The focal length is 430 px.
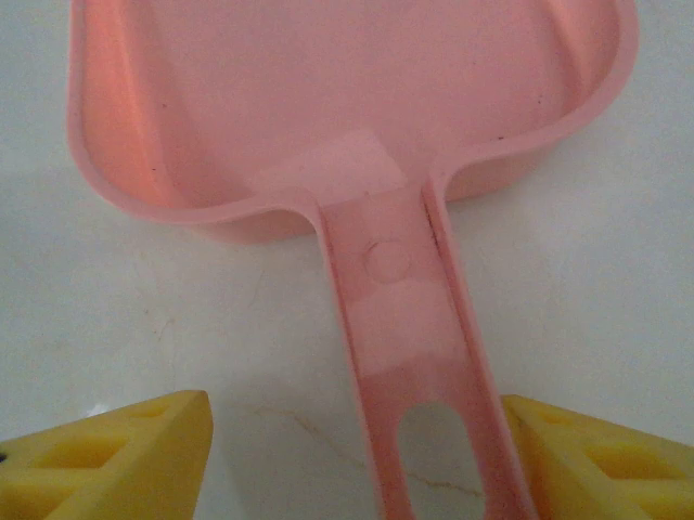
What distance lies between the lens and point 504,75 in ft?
0.42

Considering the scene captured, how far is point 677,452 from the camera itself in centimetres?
6.5

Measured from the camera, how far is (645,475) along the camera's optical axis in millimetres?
66

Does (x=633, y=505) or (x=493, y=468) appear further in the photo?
(x=493, y=468)

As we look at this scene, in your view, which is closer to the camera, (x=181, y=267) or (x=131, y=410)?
(x=131, y=410)

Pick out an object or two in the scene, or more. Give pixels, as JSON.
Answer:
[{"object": "pink dustpan handle", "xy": [406, 315]}]

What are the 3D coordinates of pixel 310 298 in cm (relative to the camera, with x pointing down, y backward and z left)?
(1.1, -11.9, 1.0)

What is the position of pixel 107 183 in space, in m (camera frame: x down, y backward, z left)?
(-0.018, -0.098, 0.055)

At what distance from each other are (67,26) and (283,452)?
15.5cm

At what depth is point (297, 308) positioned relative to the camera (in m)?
0.12

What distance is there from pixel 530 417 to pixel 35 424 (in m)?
0.13

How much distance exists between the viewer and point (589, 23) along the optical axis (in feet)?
0.39

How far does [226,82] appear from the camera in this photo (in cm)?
13.4

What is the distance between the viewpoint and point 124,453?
0.209 ft

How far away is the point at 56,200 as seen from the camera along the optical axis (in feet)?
0.43

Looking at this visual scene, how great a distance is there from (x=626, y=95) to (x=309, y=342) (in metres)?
0.12

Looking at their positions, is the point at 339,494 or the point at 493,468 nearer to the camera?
the point at 493,468

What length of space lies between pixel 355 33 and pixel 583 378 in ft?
0.40
